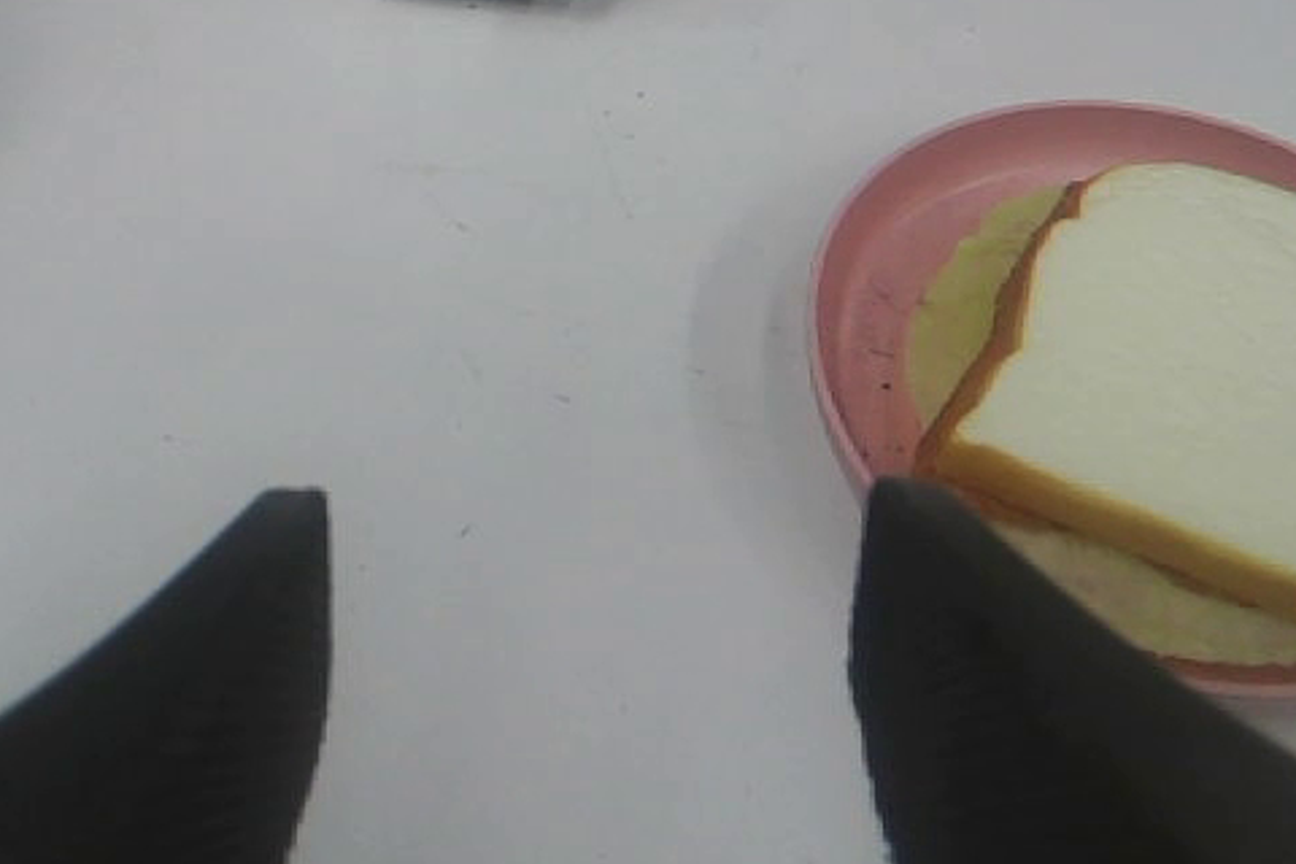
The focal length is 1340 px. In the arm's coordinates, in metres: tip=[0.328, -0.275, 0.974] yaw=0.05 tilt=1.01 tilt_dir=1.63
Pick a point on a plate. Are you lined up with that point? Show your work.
Plate: at (876, 244)
Going straight down, the gripper lands: below the image
Error right in the image ~ 0.099 m
Error up in the image ~ 0.219 m
Image right, in the arm's axes = (cos(yaw), sin(yaw)) = (cos(0.05), sin(0.05)) = (0.999, 0.050)
Image up, in the arm's axes = (-sin(yaw), cos(yaw)) = (-0.050, 0.999)
Move = error right * image right + error up * image up = 0.099 * (0.999, 0.050) + 0.219 * (-0.050, 0.999) = (0.088, 0.224) m
Goal = tip + move = (0.328, -0.275) + (0.088, 0.224) = (0.416, -0.051) m
Length of the move = sqrt(0.088**2 + 0.224**2) = 0.241 m
Lined up (within 0.02 m)? 0.241 >= 0.02, so no
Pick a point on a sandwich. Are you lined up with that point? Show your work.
Sandwich: at (1200, 379)
Going straight down, the gripper lands: below the image
Error right in the image ~ 0.168 m
Error up in the image ~ 0.141 m
Image right, in the arm's axes = (cos(yaw), sin(yaw)) = (cos(0.05), sin(0.05)) = (0.999, 0.050)
Image up, in the arm's axes = (-sin(yaw), cos(yaw)) = (-0.050, 0.999)
Move = error right * image right + error up * image up = 0.168 * (0.999, 0.050) + 0.141 * (-0.050, 0.999) = (0.161, 0.149) m
Goal = tip + move = (0.328, -0.275) + (0.161, 0.149) = (0.489, -0.126) m
Length of the move = sqrt(0.161**2 + 0.149**2) = 0.219 m
Lined up (within 0.02 m)? 0.219 >= 0.02, so no
